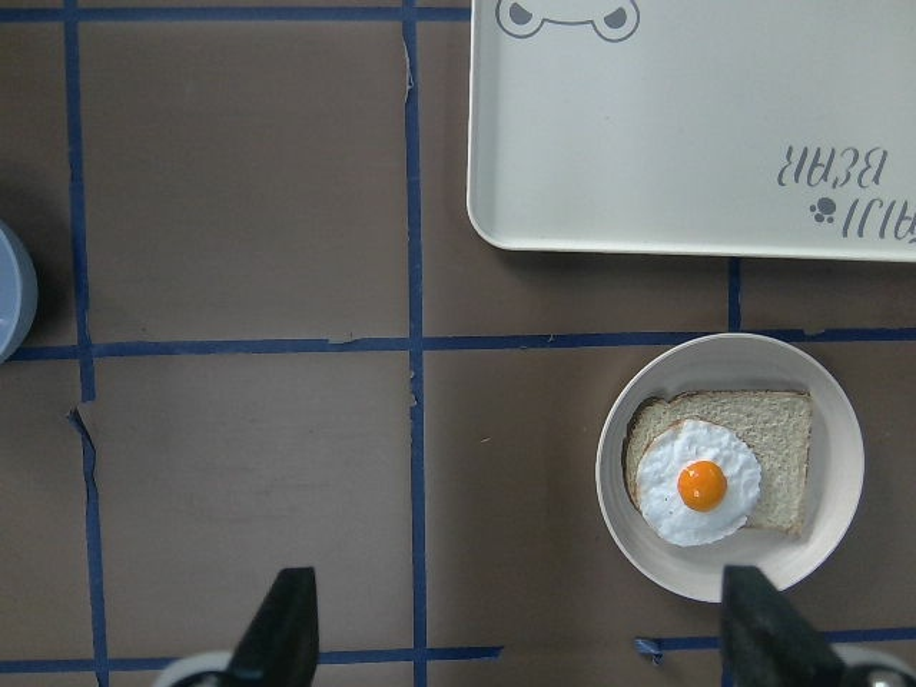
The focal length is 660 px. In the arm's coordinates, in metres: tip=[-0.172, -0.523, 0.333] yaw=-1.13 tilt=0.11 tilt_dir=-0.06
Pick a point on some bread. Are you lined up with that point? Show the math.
Bread: at (770, 421)
Spot straight below the gripper: (459, 414)
Gap right in the picture ≈ 0.229 m
Gap up in the picture ≈ -0.009 m
Picture right, in the arm's axes = (cos(yaw), sin(yaw)) = (cos(-1.13), sin(-1.13)) = (0.427, -0.904)
Picture up, in the arm's axes = (-sin(yaw), cos(yaw)) = (0.904, 0.427)
Move = gap right * picture right + gap up * picture up = 0.229 * (0.427, -0.904) + (-0.009) * (0.904, 0.427) = (0.090, -0.211) m
New position = tip + move = (-0.172, -0.523) + (0.090, -0.211) = (-0.082, -0.734) m
Length of the move = sqrt(0.090^2 + (-0.211)^2) = 0.229 m
Lined up (within 0.02 m)? 0.229 >= 0.02, so no
